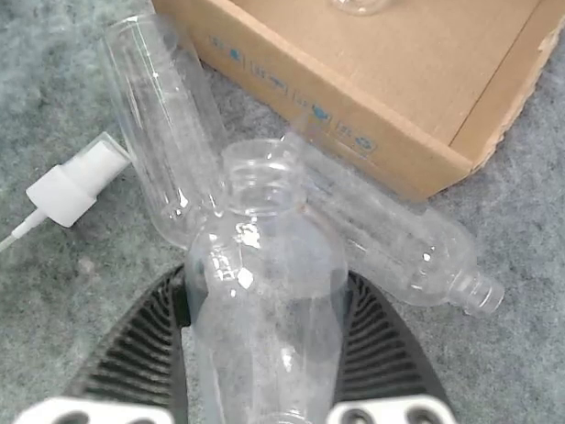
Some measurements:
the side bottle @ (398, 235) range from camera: 196 mm
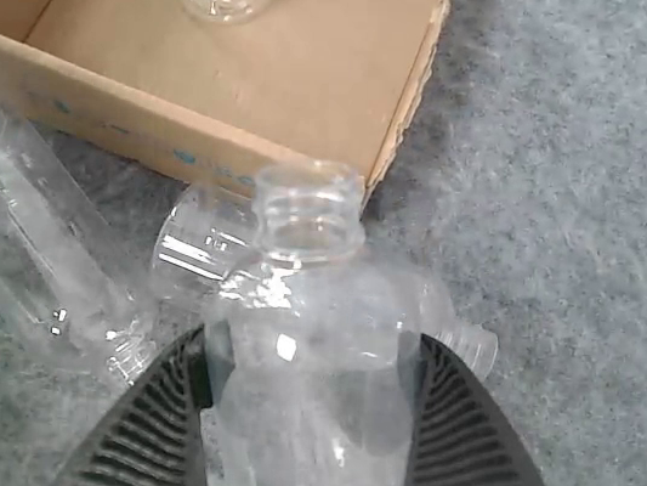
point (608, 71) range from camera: 241 mm
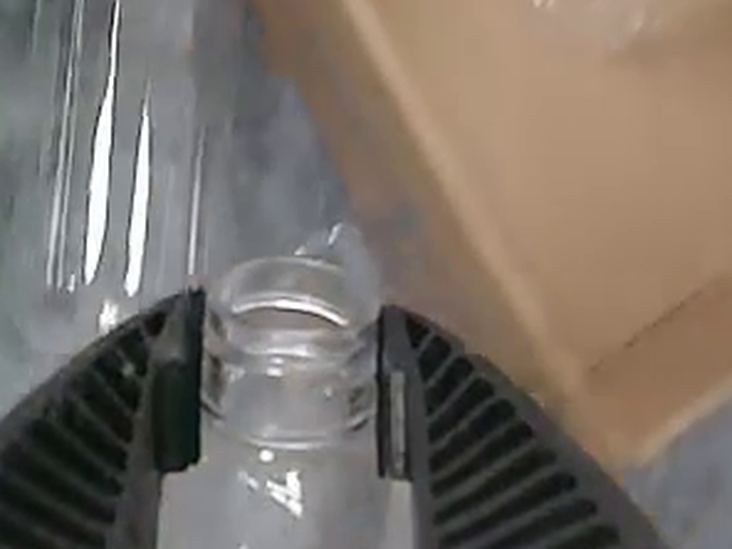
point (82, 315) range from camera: 242 mm
